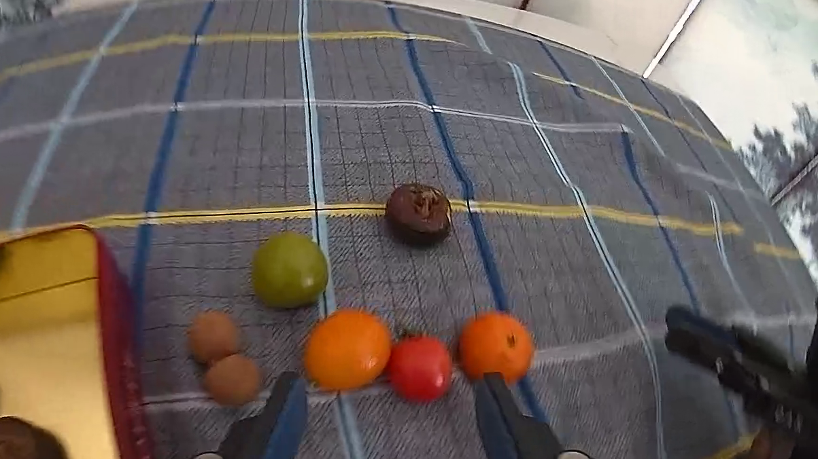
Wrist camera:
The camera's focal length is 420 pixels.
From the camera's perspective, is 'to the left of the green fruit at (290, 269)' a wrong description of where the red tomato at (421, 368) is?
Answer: yes
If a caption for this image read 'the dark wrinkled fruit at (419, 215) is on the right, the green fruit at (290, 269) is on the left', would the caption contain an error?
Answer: no
